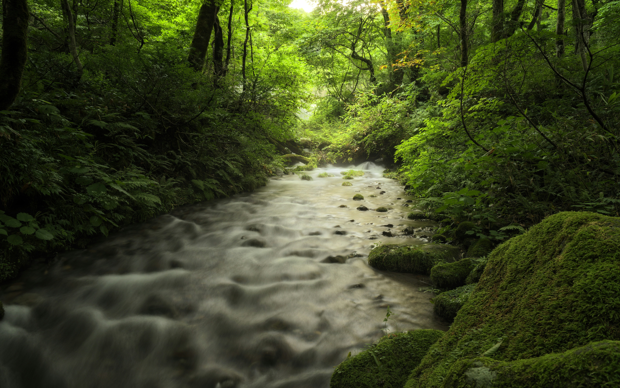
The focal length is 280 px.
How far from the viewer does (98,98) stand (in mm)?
5836

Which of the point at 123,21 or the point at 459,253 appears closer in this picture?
the point at 459,253

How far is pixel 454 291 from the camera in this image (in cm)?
314

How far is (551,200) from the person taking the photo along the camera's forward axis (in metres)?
3.69

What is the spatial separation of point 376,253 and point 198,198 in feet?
17.5

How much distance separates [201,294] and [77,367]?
1.33m

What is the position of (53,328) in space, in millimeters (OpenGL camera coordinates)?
(-2708, -1423, -2979)

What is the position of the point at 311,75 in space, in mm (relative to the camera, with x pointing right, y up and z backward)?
(98, 7559, -18047)

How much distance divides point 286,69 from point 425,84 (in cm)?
653

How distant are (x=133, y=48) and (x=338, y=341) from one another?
8543 millimetres

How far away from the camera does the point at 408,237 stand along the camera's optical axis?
5.29 metres

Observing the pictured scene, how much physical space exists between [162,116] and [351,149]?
12199 mm

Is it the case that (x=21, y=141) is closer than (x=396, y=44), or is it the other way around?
(x=21, y=141)

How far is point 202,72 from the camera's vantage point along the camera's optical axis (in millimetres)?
8836

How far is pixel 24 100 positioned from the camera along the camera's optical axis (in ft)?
14.4

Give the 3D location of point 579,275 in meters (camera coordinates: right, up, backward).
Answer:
(1.20, -0.36, -1.26)

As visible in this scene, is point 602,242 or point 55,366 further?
point 55,366

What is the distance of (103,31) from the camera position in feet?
28.1

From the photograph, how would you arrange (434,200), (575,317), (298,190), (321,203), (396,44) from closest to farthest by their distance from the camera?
(575,317) → (434,200) → (321,203) → (298,190) → (396,44)

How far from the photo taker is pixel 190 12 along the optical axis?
37.1ft

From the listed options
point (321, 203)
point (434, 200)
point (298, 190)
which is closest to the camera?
point (434, 200)

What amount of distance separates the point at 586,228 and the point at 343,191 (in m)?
9.02

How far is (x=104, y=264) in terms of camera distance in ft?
13.8
